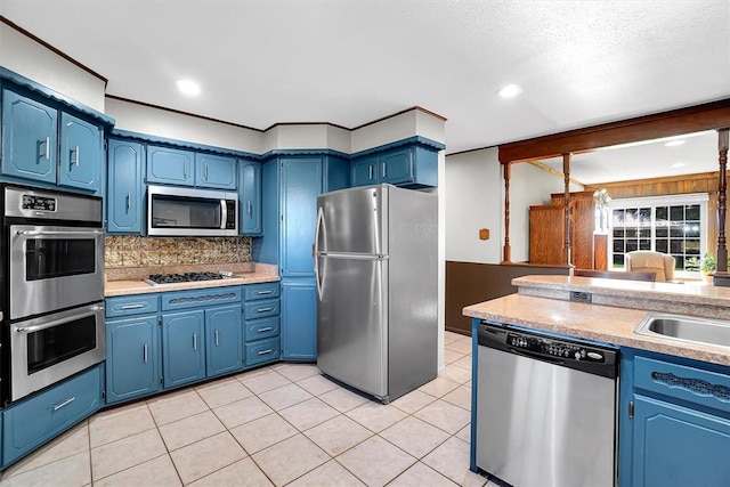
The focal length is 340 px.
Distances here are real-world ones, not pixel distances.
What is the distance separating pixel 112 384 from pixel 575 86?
13.7 ft

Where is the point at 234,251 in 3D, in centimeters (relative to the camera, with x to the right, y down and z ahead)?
(-149, 9, 385)

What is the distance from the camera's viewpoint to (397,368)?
9.07 feet

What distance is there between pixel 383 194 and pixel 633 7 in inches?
67.9

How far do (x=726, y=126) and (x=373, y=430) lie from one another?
379 centimetres

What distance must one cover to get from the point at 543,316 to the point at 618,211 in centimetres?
689

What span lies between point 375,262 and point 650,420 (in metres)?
1.79

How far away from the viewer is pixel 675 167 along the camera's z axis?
5.53 meters

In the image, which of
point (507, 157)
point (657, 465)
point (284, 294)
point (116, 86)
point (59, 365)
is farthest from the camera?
point (507, 157)

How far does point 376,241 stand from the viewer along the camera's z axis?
266cm

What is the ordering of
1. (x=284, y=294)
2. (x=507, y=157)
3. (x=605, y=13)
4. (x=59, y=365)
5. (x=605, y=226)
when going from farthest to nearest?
(x=605, y=226) > (x=507, y=157) > (x=284, y=294) > (x=59, y=365) > (x=605, y=13)

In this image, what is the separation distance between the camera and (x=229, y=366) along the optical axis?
315cm

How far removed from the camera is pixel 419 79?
2479 mm

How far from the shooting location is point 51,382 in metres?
2.09

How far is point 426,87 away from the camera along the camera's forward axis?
2607 mm

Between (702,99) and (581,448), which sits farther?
(702,99)

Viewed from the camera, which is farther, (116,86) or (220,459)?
(116,86)

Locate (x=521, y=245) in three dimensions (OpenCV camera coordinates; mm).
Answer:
(2218, 32, 4770)

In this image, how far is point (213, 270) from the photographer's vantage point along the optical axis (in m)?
3.67

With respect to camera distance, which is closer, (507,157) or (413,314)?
(413,314)

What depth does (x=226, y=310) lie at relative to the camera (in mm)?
3123

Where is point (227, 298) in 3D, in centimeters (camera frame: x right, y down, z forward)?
(-128, 51, 313)

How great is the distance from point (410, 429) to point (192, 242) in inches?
109
